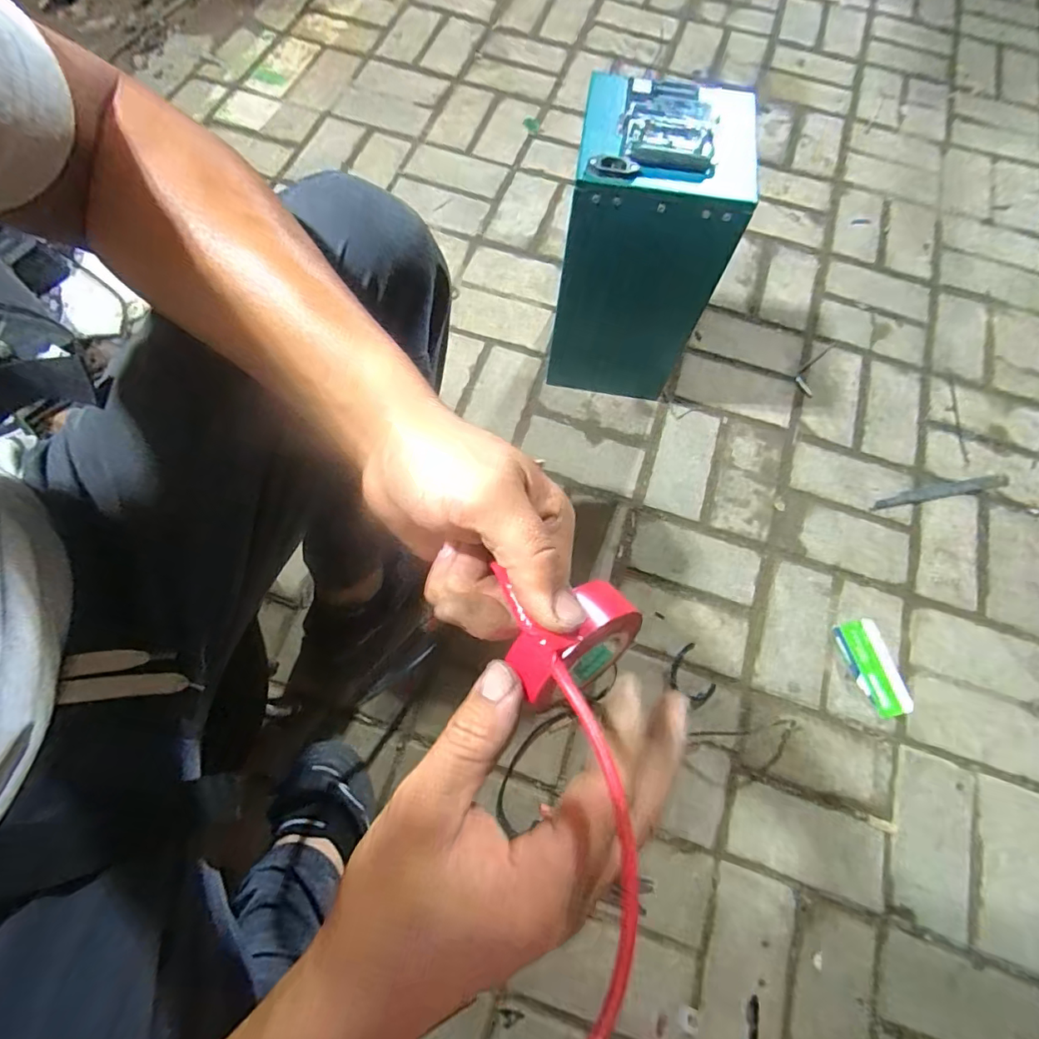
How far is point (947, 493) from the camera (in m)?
0.753
